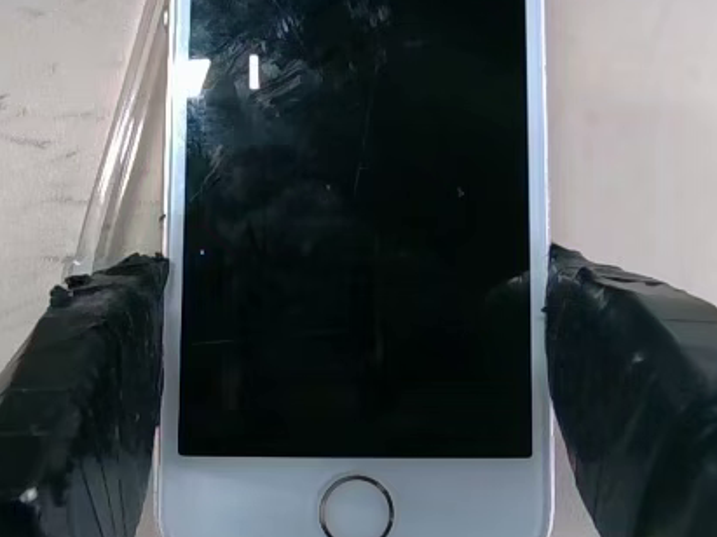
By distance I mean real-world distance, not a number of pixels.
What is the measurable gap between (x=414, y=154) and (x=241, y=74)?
0.027m

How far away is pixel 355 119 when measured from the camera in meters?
0.098

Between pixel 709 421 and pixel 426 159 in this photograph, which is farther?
pixel 426 159

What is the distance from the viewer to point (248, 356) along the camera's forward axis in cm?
9.5

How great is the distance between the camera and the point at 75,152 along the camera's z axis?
102 mm

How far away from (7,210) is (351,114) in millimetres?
54

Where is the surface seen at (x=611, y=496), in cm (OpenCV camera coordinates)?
(2.8, 2.5, 8.1)

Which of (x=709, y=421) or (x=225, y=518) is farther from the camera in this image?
(x=225, y=518)

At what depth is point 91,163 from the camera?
0.336 feet

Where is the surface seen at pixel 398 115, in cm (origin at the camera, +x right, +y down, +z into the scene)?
(0.6, -2.2, 9.9)

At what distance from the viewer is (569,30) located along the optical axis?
0.385 feet

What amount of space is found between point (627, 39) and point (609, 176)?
24 millimetres

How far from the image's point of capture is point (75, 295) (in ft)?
0.272

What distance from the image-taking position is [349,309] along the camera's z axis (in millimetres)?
97

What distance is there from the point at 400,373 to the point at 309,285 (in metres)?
0.017

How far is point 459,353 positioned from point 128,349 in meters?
0.045

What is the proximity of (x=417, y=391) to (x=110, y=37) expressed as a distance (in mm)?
71

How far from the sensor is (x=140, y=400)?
8.2 cm

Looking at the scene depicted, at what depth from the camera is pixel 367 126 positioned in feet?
0.322

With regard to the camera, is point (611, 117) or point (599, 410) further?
point (611, 117)

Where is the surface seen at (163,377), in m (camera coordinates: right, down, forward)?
(-0.027, 0.015, 0.094)
